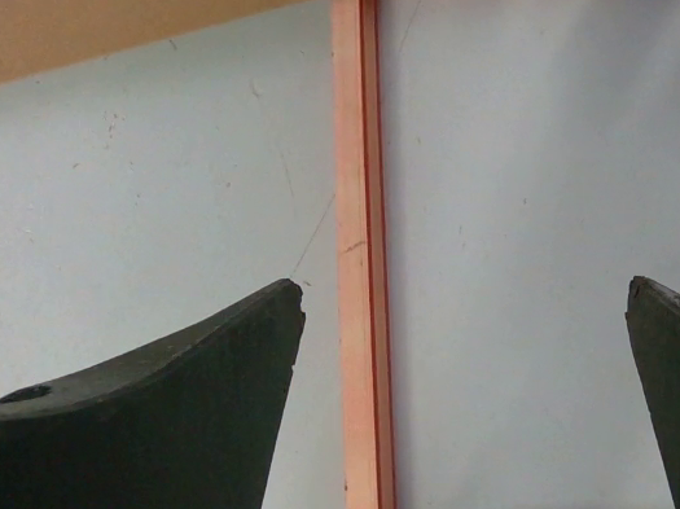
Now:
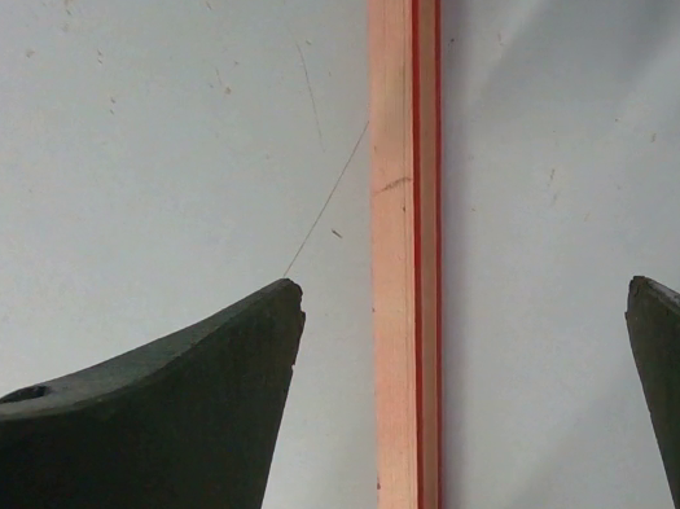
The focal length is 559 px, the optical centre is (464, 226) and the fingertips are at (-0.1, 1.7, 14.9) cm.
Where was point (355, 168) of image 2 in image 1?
[322, 236]
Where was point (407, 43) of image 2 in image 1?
[360, 151]
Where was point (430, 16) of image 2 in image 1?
[375, 132]
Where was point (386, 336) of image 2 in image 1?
[350, 359]
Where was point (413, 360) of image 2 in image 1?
[372, 379]
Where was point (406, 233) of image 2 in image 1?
[363, 281]
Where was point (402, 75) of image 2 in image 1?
[358, 171]
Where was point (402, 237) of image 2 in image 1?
[360, 284]
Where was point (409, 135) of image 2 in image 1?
[364, 211]
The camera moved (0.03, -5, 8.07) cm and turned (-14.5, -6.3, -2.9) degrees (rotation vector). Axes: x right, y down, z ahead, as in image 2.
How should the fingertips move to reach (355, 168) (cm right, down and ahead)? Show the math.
Match in image 1: (322, 236)
Lens distortion: small
Corrected for the turn = (322, 236) rotated by (14.5, 6.3, 2.9) degrees = (386, 88)
Shift in y = 88 - 168 = -80 px
Pixels from centre = 88 - 226 = -138 px
Depth = (focal length * move down - pixels from centre * move ahead) / shift = (559 * (-5) - (-138) * 8.07) / (-80) = (-2795 - (-1113.66)) / (-80) = -1681.34 / (-80) = 21.0 cm
Right of the camera = (x - centre x) * depth / focal length = (355 - 464) * 21.0 / 559 = -4.1 cm
Down from the camera = (y - centre y) * depth / focal length = (168 - 226) * 21.0 / 559 = -2.2 cm
From the fingertips = (right, down, depth) - fingertips = (-4.1, -2.2, 21.0) - (-0.1, 1.7, 14.9) = (-4.0, -3.9, 6.1) cm
Would the fingertips close on that exact spot? no
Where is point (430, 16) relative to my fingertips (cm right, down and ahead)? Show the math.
Match in image 1: (375, 132)
Lens distortion: small
Corrected for the turn = (375, 132) rotated by (14.5, 6.3, 2.9) degrees = (442, -25)
Shift in y = -25 - 16 = -41 px
Pixels from centre = -25 - 226 = -251 px
Depth = (focal length * move down - pixels from centre * move ahead) / shift = (559 * (-5) - (-251) * 8.07) / (-41) = (-2795 - (-2025.57)) / (-41) = -769.43 / (-41) = 18.8 cm
Right of the camera = (x - centre x) * depth / focal length = (430 - 464) * 18.8 / 559 = -1.1 cm
Down from the camera = (y - centre y) * depth / focal length = (16 - 226) * 18.8 / 559 = -7.1 cm
From the fingertips = (right, down, depth) - fingertips = (-1.1, -7.1, 18.8) - (-0.1, 1.7, 14.9) = (-1.0, -8.8, 3.9) cm
Would the fingertips close on that exact spot? no
